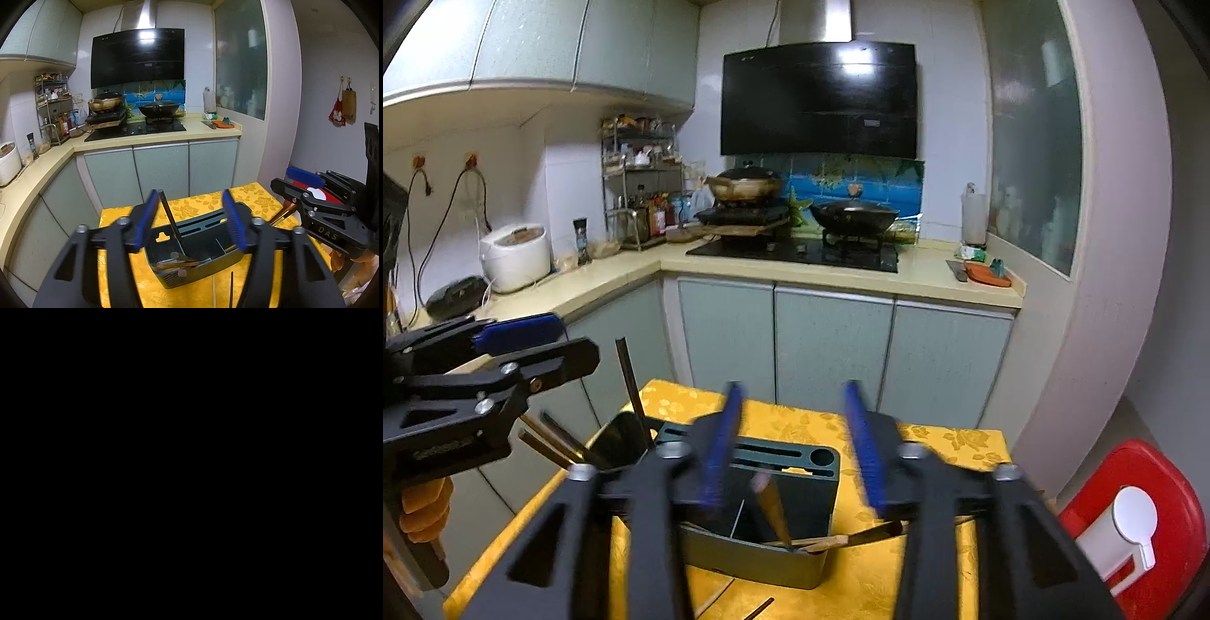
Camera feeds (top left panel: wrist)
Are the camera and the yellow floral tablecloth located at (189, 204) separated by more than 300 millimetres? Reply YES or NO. YES.
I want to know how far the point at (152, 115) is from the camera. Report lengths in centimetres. 101.5 centimetres.
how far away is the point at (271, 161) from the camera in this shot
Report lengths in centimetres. 85.6 centimetres.
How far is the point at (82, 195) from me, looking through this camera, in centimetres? 83.9 centimetres.
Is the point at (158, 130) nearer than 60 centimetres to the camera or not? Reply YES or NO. NO.
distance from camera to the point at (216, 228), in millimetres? 238 millimetres.
